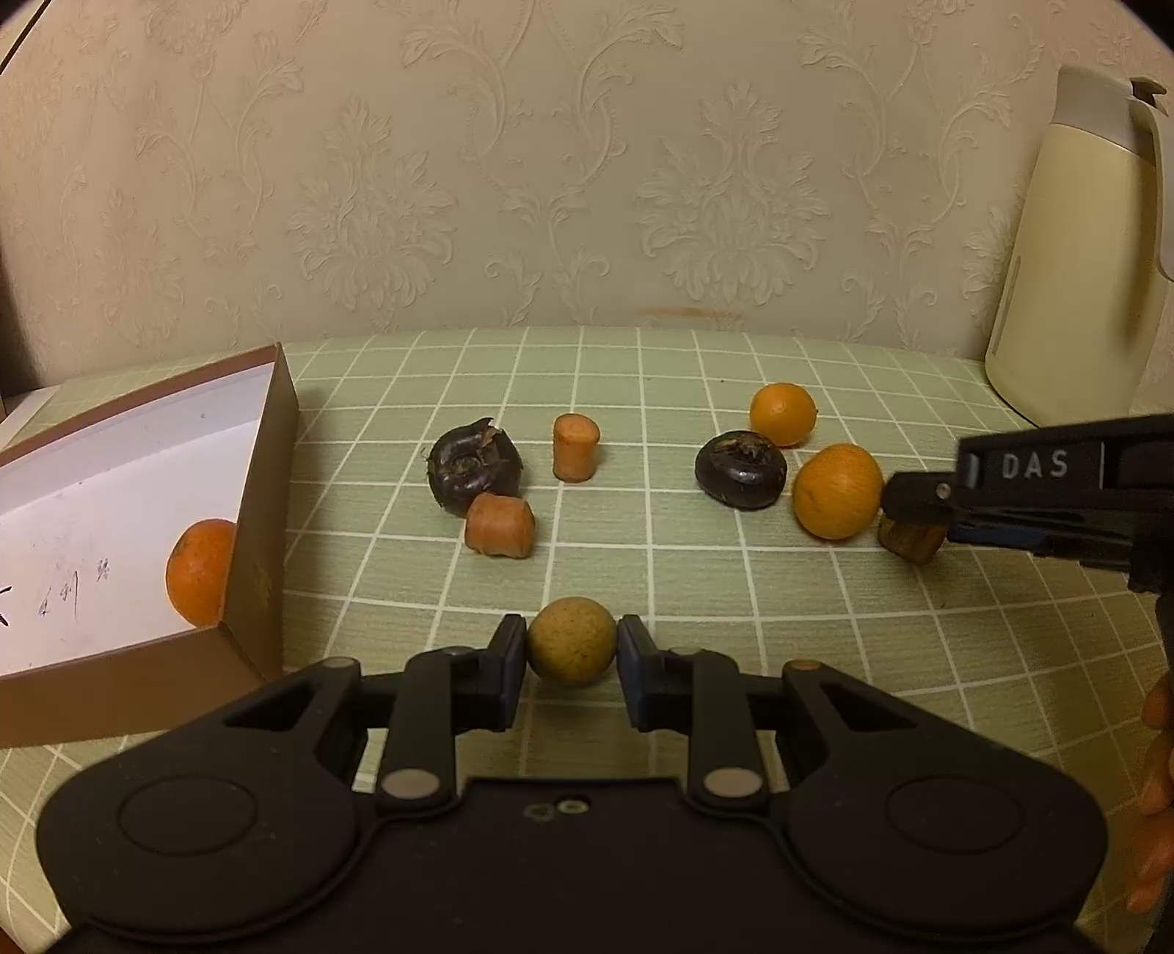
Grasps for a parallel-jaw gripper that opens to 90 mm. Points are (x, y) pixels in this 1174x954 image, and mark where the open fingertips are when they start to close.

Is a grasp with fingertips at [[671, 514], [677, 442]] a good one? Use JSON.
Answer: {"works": false, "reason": "slips"}

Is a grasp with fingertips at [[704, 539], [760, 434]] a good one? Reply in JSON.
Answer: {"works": false, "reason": "blocked"}

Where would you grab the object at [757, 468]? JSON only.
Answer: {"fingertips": [[639, 463], [834, 503]]}

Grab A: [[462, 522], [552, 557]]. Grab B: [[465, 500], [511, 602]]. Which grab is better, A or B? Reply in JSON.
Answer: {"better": "A", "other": "blocked"}

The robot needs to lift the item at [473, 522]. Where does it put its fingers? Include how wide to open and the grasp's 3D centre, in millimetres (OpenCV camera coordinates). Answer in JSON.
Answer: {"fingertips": [[453, 534], [553, 546]], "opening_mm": 39, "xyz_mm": [-28, 17, 201]}

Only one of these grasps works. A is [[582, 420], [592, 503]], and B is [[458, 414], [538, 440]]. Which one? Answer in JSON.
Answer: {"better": "A", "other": "misses"}

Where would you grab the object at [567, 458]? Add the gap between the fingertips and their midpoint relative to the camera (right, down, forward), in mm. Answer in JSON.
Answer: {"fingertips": [[531, 459], [624, 458]], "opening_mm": 41, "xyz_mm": [0, -16, 238]}

